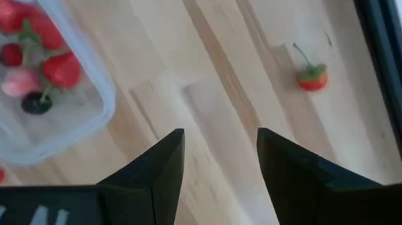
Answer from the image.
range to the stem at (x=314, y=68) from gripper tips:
16 centimetres.
